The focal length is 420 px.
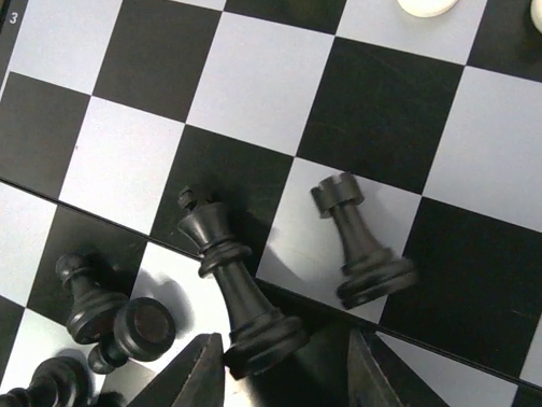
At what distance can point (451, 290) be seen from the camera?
94 millimetres

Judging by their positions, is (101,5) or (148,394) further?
(101,5)

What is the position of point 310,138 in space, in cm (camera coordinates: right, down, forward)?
(1.0, -1.6, 10.4)

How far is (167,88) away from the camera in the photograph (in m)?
0.115

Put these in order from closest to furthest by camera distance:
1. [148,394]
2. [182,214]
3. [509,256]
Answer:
[148,394] → [509,256] → [182,214]

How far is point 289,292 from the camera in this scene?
0.103 m

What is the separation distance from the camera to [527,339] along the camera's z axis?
8.9 centimetres

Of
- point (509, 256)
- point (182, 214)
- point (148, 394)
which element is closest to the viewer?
point (148, 394)

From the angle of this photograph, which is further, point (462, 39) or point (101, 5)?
point (101, 5)

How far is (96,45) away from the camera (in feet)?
0.401

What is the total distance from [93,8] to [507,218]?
0.410 ft

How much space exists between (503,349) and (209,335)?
0.065m

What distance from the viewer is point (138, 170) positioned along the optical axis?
11.6cm

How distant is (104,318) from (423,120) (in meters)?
0.090

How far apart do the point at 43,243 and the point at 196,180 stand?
2.01 inches

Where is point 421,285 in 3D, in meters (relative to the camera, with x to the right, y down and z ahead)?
(0.034, 0.019, 0.095)

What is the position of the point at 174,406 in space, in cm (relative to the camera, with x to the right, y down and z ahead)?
(-1.5, 3.1, 6.4)

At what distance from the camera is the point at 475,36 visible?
96 mm

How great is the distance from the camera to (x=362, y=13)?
10.3 cm

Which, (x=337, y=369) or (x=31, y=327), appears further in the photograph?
(x=31, y=327)

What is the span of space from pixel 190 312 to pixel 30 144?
71 mm

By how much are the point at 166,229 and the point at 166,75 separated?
0.042 metres

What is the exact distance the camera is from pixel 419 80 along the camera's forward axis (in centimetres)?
9.8
